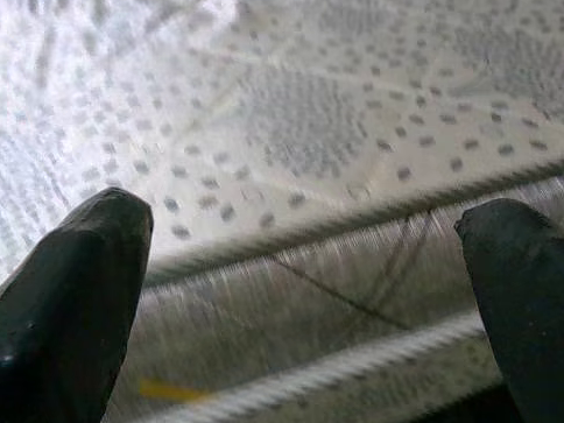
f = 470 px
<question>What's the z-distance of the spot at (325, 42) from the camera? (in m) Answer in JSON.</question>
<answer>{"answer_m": 0.323}</answer>
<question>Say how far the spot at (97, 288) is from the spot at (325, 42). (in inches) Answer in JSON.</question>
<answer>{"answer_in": 11.3}</answer>
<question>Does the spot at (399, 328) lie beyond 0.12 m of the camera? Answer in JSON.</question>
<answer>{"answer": true}</answer>
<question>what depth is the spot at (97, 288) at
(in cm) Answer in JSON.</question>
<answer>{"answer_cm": 7.1}</answer>
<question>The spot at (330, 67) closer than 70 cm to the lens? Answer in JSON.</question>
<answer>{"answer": true}</answer>
